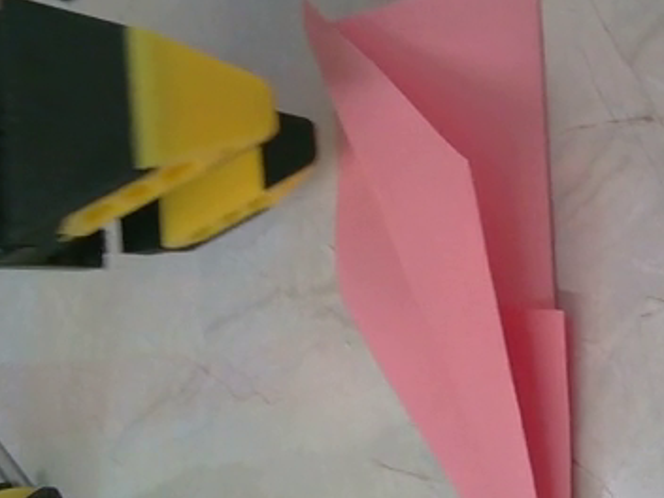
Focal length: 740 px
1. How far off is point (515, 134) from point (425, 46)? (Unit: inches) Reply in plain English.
That's roughly 2.0 inches.
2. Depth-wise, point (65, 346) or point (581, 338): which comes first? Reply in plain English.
point (581, 338)
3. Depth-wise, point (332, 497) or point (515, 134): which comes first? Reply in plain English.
Closer: point (515, 134)
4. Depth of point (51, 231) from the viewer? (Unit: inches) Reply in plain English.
I'd estimate 7.6 inches.
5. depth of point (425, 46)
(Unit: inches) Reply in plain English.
Looks like 9.5 inches.
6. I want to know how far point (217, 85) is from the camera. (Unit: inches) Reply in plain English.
7.6 inches or so.
